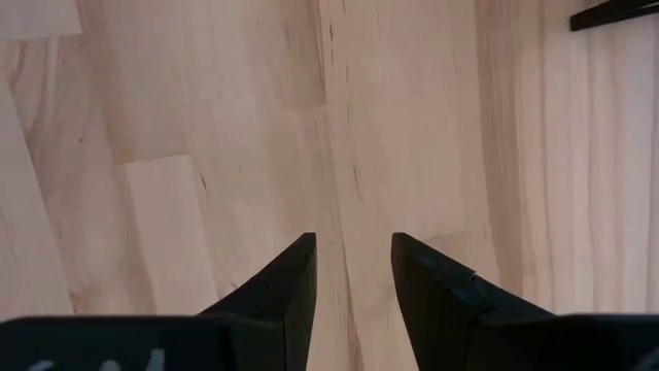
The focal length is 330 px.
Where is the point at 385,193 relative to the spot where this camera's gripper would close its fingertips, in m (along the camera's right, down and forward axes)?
(0.031, -0.015, 0.128)

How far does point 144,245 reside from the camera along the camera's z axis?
219 mm

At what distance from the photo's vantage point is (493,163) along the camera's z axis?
0.246m

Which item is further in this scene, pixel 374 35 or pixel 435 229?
pixel 435 229

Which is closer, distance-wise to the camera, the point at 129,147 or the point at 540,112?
the point at 129,147

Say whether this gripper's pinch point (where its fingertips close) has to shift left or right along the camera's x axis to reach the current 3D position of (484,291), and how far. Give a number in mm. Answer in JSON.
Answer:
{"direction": "right", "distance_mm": 21}

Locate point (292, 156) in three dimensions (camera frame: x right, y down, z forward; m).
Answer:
(-0.023, -0.021, 0.224)

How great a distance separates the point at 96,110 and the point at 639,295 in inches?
17.37

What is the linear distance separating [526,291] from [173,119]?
0.293 meters

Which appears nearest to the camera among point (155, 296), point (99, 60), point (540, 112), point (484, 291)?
point (484, 291)

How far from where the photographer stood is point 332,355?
9.82 inches

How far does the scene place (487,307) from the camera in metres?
0.060

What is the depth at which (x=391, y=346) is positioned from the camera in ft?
0.838

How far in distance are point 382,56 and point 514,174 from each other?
0.437ft

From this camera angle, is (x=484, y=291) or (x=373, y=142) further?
(x=373, y=142)

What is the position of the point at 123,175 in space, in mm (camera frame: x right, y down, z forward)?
(-130, -8, 211)

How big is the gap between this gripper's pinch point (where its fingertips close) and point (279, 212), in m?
0.127

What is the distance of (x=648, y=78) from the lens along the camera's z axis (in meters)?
0.255

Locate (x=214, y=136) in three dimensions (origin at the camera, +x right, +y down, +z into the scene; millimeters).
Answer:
(-73, -33, 215)

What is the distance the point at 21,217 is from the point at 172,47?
14.2cm

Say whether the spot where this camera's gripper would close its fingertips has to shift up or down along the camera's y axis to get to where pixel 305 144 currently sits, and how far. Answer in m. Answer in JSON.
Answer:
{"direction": "up", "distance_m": 0.047}

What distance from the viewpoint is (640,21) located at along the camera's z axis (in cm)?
24.7

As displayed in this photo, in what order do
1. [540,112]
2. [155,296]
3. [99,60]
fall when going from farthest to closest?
1. [540,112]
2. [155,296]
3. [99,60]

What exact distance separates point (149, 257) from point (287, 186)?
103 mm

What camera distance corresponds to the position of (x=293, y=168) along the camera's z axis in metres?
0.226

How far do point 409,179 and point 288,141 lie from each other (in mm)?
89

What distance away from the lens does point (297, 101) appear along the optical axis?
0.220 meters
